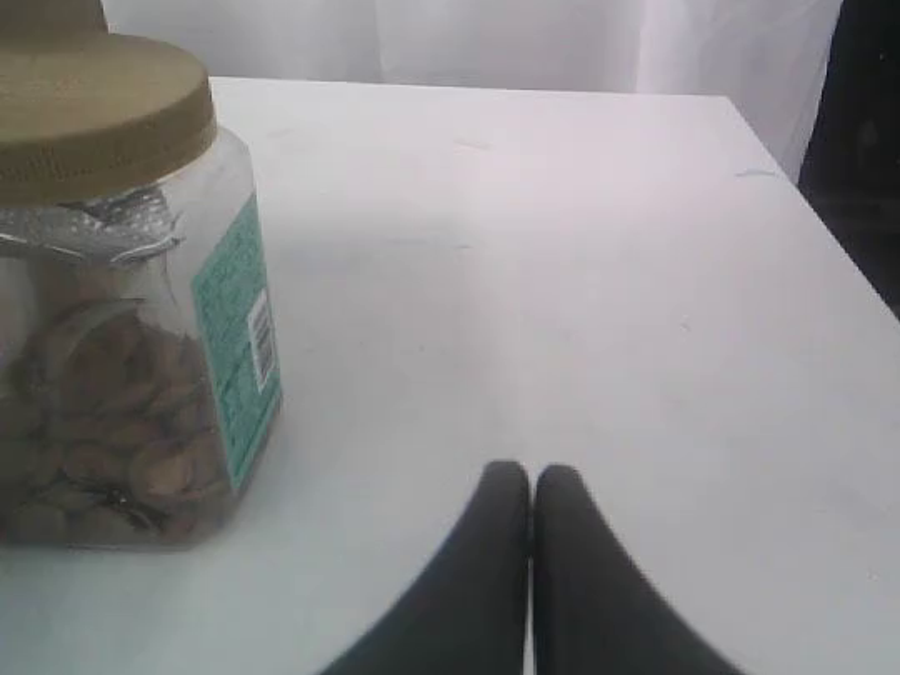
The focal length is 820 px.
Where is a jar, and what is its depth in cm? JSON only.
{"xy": [117, 275], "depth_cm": 24.3}
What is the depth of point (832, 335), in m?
0.437
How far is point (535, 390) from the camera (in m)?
0.389
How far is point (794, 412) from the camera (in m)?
0.384
